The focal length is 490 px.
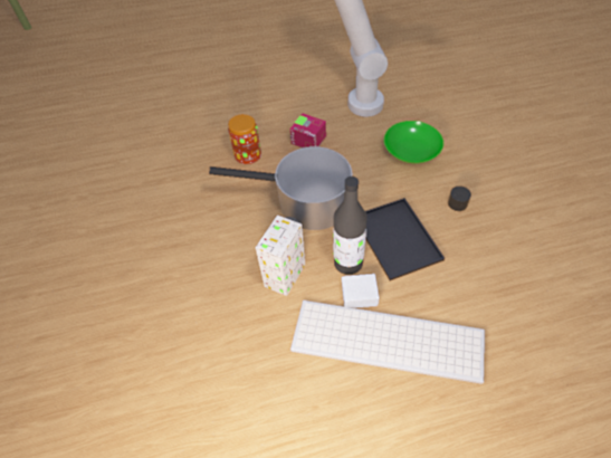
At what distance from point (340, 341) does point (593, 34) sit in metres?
1.594

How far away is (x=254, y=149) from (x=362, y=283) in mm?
532

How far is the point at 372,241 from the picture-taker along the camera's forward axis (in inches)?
51.03

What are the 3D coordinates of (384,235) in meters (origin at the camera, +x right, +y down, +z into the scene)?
(0.212, 0.017, 1.308)

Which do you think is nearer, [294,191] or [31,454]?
[31,454]

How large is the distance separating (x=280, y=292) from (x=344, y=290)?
15.9 centimetres

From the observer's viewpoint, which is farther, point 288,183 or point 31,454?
point 288,183

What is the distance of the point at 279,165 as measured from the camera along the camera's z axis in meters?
1.331

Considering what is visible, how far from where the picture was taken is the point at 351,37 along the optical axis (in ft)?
4.651

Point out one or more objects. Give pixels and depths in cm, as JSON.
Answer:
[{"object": "bowl", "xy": [413, 142], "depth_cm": 151.8}, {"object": "keyboard", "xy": [390, 341], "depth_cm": 110.4}, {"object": "box", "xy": [282, 255], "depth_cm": 108.4}]

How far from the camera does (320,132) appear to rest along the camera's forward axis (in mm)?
1494

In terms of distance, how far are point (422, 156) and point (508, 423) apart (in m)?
0.799

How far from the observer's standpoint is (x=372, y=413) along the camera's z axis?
3.354 feet

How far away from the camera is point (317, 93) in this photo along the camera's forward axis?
168.6cm

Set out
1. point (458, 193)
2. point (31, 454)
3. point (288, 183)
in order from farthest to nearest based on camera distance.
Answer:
1. point (288, 183)
2. point (458, 193)
3. point (31, 454)

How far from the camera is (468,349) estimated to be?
108.1 cm

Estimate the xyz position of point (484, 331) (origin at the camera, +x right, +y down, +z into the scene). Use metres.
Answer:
(0.417, 0.238, 1.111)

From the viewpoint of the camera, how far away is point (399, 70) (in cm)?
174.5
